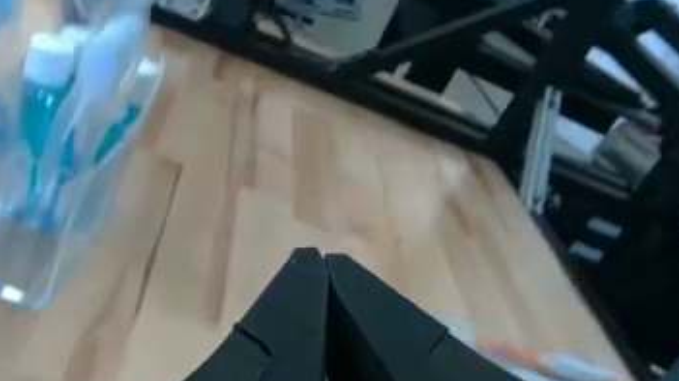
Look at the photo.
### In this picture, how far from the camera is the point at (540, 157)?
0.748 m

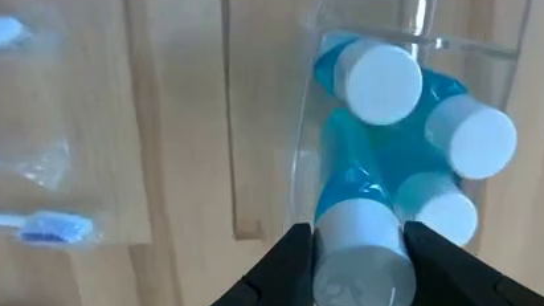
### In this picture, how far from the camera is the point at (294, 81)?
0.211 m

